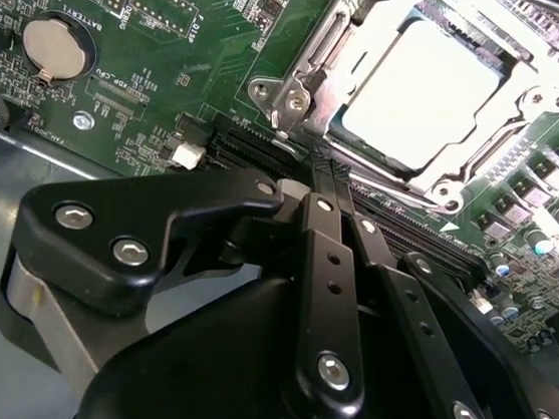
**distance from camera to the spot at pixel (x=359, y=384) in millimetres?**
63mm.

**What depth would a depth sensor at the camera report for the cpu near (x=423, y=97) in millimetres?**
134mm.

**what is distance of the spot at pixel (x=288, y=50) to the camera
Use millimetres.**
135mm.

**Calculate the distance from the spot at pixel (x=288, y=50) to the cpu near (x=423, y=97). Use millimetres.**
49mm.

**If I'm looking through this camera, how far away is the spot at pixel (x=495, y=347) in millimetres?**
90mm.

